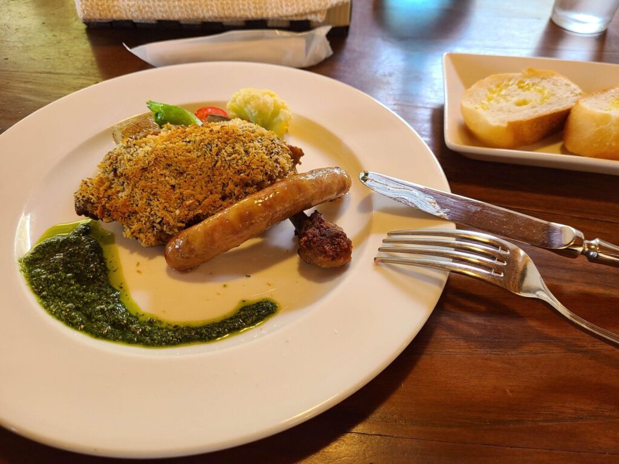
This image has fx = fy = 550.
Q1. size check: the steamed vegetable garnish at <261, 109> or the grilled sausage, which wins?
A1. The grilled sausage

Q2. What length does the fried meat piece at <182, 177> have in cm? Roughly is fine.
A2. 13 cm

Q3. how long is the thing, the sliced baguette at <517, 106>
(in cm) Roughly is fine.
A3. 8 cm

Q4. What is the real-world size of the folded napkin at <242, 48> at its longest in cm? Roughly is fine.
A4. 17 cm

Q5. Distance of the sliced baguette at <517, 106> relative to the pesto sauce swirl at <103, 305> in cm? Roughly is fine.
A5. 30 cm

